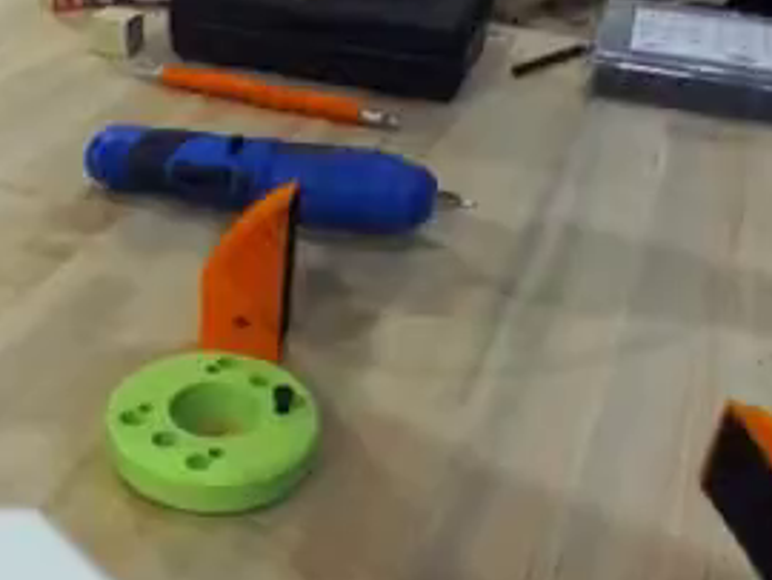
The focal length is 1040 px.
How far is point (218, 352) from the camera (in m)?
0.464
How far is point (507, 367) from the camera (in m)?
0.502
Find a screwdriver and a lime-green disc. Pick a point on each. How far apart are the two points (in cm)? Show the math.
Screwdriver: at (373, 195), depth ~ 57.5 cm
Lime-green disc: at (215, 415), depth ~ 44.9 cm
Gap in the image plane ~ 14.5 cm
Depth gap = 57.5 - 44.9 = 12.6 cm
Distance = sqrt(gap in the image plane**2 + depth gap**2) = sqrt(14.5**2 + 12.6**2) = 19.2 cm
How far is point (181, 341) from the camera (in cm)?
50.7
